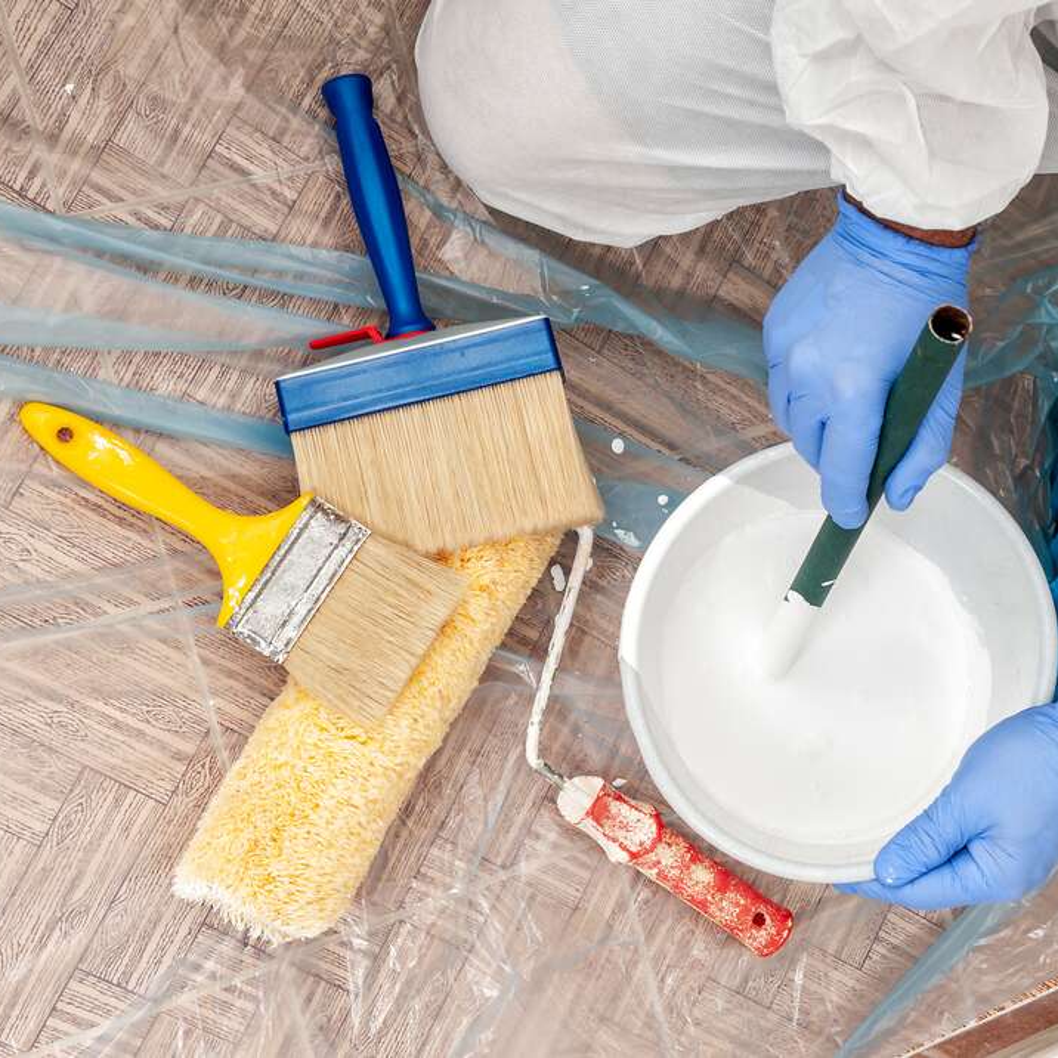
Please determine how far apart the white bucket near <922, 526> and the paint brush near <430, 396> are. Answer: ~0.282m
Quick one: depth of the blue latex glove near <859, 358>? Answer: ~0.860m
Guess how far the roller cover near <343, 770> is from the lens. Answer: ~0.895m
Distance of the paint brush near <430, 396> from camera < 0.5m? Answer: No
What's the distance from my viewpoint to the yellow handled paint brush near <282, 571>? Answer: ~0.887m
Give the 3D distance separating the roller cover near <343, 770> and the yellow handled paint brush near <282, 571>. Answer: ~0.100m
Judging by depth only, is the white bucket near <922, 526> nearer to the viewer than the dark green stir stick near <890, 454>? Answer: No
What depth would a depth sensor at the camera report for the spot at pixel <585, 874>? Answer: ~0.989m
